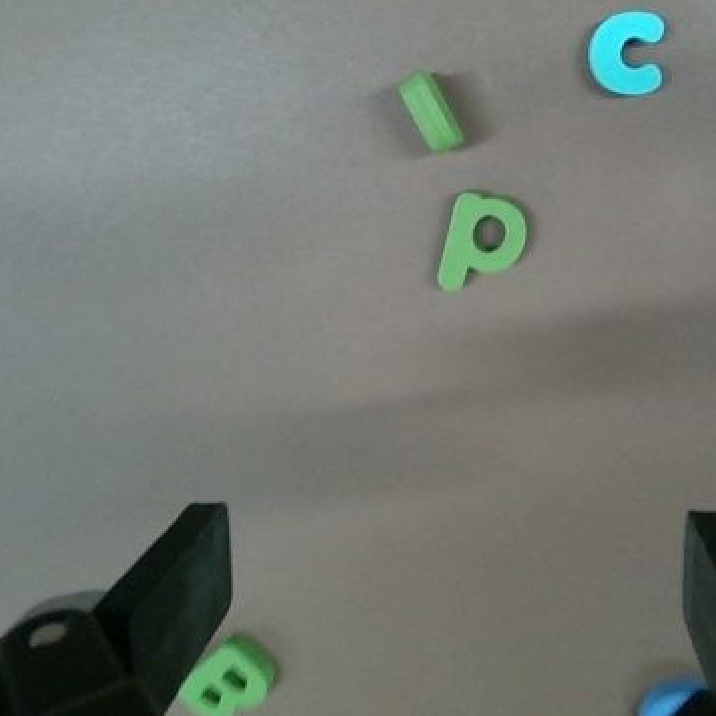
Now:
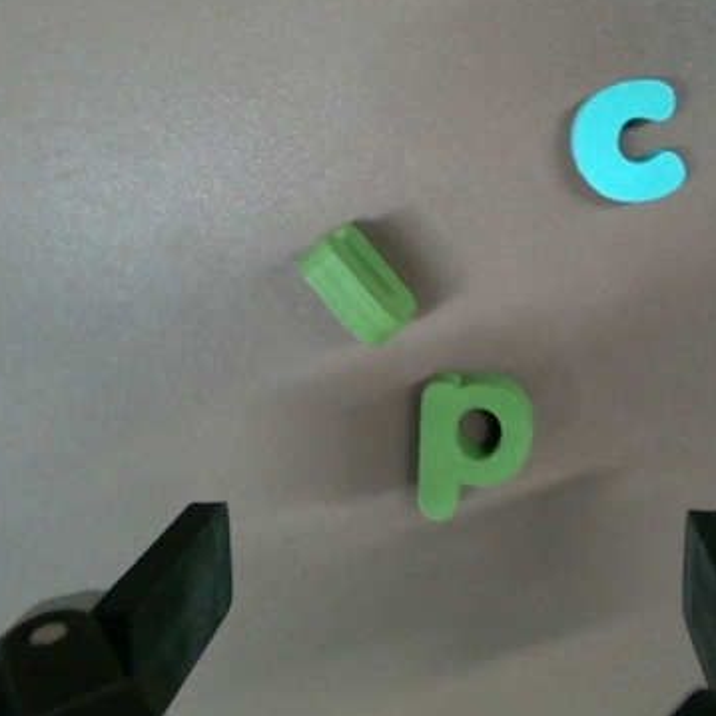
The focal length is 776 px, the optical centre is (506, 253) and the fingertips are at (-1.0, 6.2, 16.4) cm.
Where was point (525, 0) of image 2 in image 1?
out of view
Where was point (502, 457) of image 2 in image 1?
[501, 254]
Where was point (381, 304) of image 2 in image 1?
[448, 123]
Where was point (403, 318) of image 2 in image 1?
[456, 142]
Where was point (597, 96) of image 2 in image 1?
[612, 18]
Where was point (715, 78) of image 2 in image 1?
[694, 22]
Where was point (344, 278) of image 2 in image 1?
[427, 99]
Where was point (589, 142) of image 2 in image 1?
[601, 48]
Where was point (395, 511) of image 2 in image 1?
[422, 281]
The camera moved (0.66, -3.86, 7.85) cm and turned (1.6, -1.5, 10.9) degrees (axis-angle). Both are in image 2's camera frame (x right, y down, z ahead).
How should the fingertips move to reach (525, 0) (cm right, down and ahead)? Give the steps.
Same point in image 1: out of view, so can't triangulate
Estimated depth ≈ 16.0 cm
Right of the camera = (x − centre x) × depth / focal length = (525 − 506) × 16.0 / 776 = 0.4 cm
Down from the camera = (y − centre y) × depth / focal length = (0 − 253) × 16.0 / 776 = -5.2 cm
Offset = (right, down, depth) − fingertips = (0.4, -5.2, 16.0) − (-1.0, 6.2, 16.4) = (1.4, -11.4, -0.4) cm
Is that point where the fingertips would close? no
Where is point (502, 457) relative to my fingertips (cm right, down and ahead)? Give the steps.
Same point in image 1: (501, 254)
Lens distortion: small
With the camera's turn undone = (501, 254) rotated by (-1.6, 1.5, -10.9) degrees = (524, 275)
Parallax in y = 275 − 457 = -182 px
Pixels from centre = 275 − 253 = 22 px
Depth = (focal length × move down − pixels from centre × move ahead) / parallax = (776 × (-3.86) − 22 × 7.85) / (-182) = (-2995.36 − 172.7) / (-182) = -3168.06 / (-182) = 17.4 cm
Right of the camera = (x − centre x) × depth / focal length = (502 − 506) × 17.4 / 776 = -0.1 cm
Down from the camera = (y − centre y) × depth / focal length = (457 − 253) × 17.4 / 776 = 4.6 cm
Offset = (right, down, depth) − fingertips = (-0.1, 4.6, 17.4) − (-1.0, 6.2, 16.4) = (0.9, -1.6, 1.0) cm
Is that point where the fingertips would close? maybe
